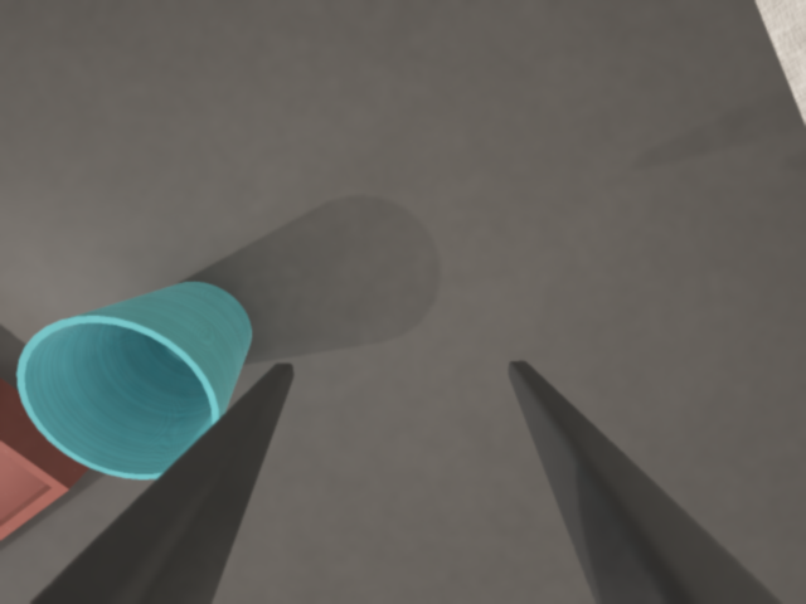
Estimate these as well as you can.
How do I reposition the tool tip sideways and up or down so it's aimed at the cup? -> To center the cup on the tool axis, the gripper moves 149 mm to the left and 57 mm down.
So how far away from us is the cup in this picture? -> The distance between the lens and the cup is 229 mm.
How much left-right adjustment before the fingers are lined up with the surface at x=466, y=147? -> The TCP must translate sideways to align with the surface at x=466, y=147, by 34 mm to the right.
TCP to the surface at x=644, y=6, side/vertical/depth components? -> In the end effector's own frame, reaching the surface at x=644, y=6 takes a move of 112 mm to the right, 125 mm up and 111 mm forward.
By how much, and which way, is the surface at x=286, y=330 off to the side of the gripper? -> The left/right displacement of the surface at x=286, y=330 relative to the tool tip is 70 mm to the left.
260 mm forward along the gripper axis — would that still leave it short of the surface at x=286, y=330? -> No
